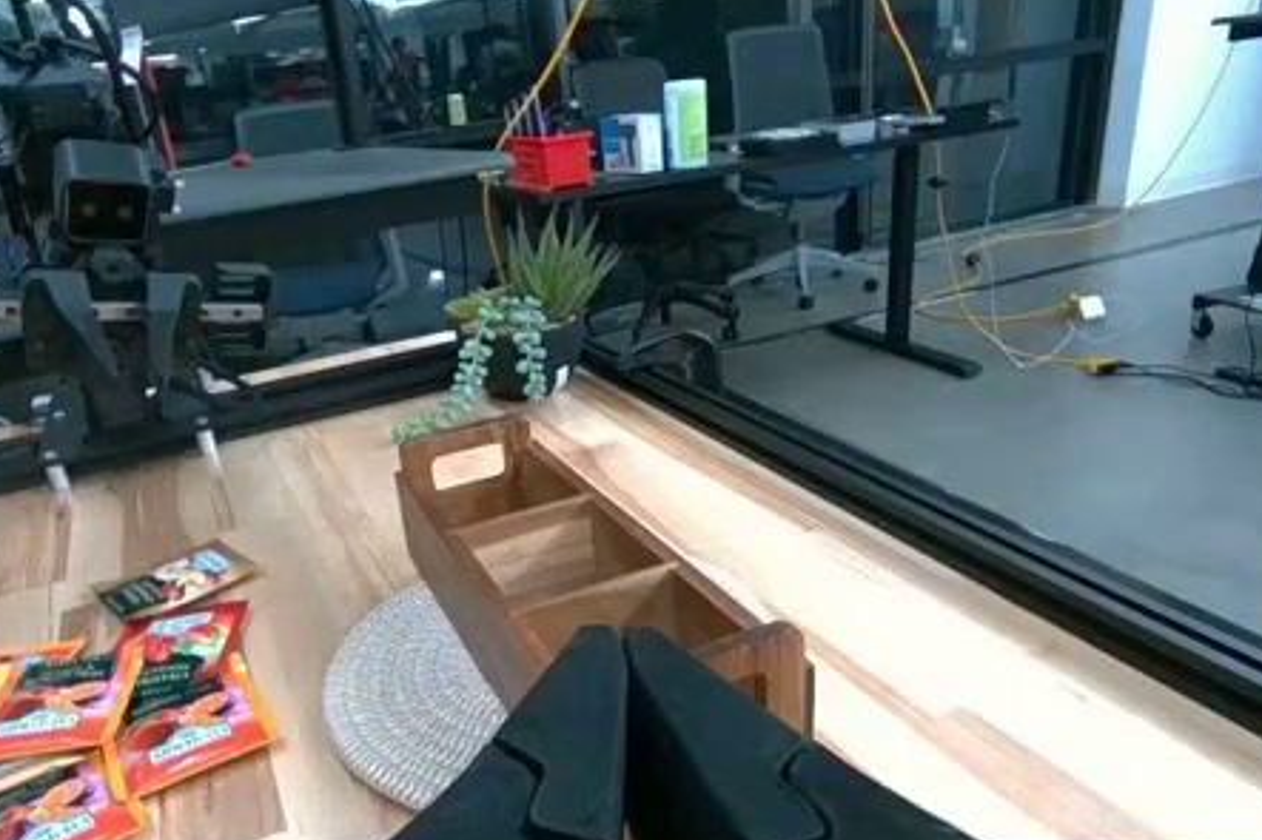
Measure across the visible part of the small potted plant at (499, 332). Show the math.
Real size: about 10.4 cm
Endpoints: (448, 311), (571, 363)
Apparent size = sqrt((571 - 448)^2 + (363 - 311)^2) = 134 px
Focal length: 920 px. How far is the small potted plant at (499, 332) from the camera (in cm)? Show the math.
Distance = focal length * real size / apparent size = 920 * 10.4 / 134 = 71.4 cm
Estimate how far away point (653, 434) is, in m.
0.636
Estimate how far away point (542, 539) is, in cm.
41.6
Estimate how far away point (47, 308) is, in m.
0.475
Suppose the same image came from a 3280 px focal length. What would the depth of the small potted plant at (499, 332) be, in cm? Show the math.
Distance = focal length * real size / apparent size = 3280 * 10.4 / 134 = 254.6 cm
